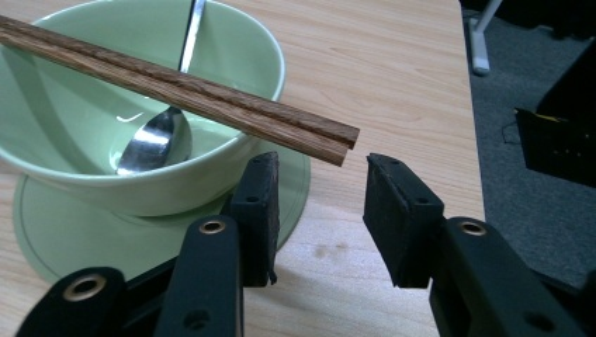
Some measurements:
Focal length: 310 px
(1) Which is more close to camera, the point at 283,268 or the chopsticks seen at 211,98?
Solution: chopsticks seen at 211,98
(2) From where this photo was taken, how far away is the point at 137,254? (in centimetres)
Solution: 14.5
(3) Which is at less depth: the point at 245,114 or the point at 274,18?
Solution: point at 245,114
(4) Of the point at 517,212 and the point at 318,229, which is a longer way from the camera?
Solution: point at 517,212
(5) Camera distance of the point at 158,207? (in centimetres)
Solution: 12.1
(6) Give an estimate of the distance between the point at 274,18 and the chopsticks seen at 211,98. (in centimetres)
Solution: 23.2
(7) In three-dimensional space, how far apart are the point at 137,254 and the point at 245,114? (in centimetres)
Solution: 10.0
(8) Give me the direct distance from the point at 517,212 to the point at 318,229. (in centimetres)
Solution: 107.8
